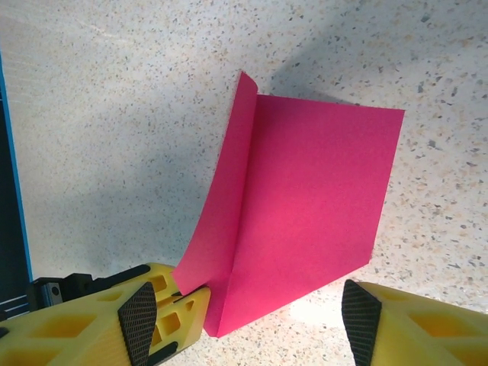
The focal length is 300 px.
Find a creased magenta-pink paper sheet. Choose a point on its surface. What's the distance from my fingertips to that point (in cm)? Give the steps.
Where the fingertips would meet: pixel (249, 296), depth ≈ 9.3 cm
Creased magenta-pink paper sheet: pixel (288, 221), depth ≈ 21.8 cm
Forward = object depth - fingertip depth = 21.8 - 9.3 = 12.5 cm
Right of the fingertips ≈ 3.0 cm
Down from the fingertips ≈ -0.9 cm
Distance = √(forward² + right² + down²) = √(12.5² + 3.0² + (-0.9)²) = 12.9 cm
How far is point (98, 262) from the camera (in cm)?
41.9
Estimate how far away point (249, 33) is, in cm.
22.9
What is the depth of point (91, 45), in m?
0.378
